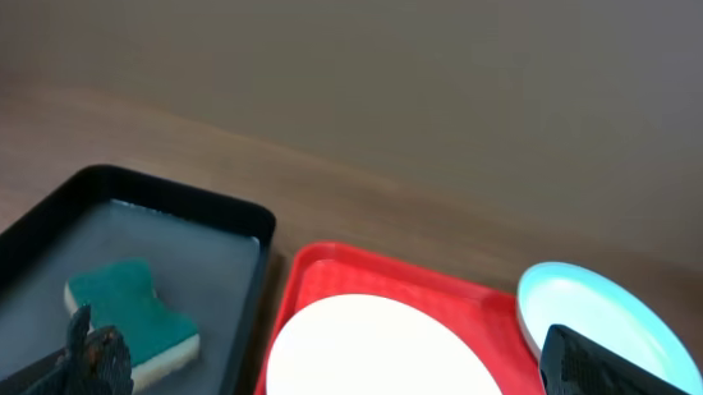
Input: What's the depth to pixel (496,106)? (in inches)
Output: 23.1
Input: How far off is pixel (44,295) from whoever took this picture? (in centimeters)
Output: 28.8
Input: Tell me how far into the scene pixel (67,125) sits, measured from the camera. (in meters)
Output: 0.495
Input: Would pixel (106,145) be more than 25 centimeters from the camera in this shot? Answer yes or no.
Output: yes
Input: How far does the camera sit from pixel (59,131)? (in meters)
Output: 0.482
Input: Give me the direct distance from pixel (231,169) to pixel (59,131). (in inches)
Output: 8.1
